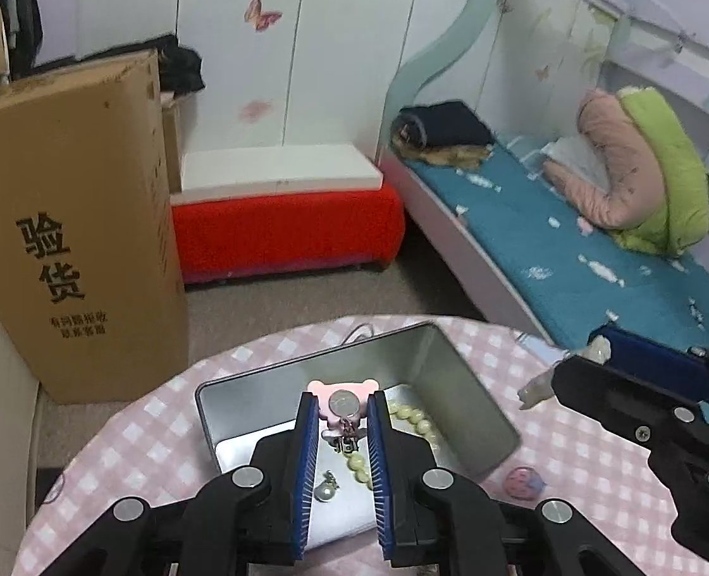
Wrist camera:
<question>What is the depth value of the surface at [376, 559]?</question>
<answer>18.3 centimetres</answer>
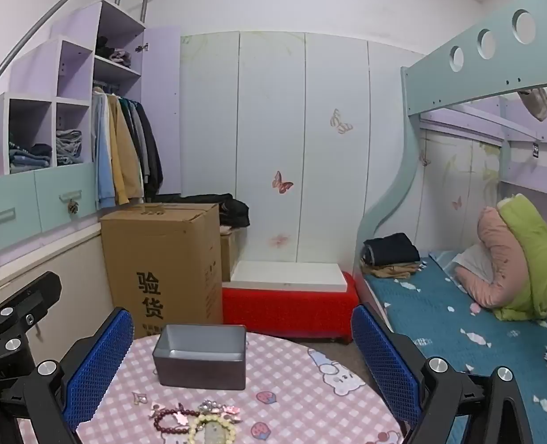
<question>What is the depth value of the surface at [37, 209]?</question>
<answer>72.5 centimetres</answer>
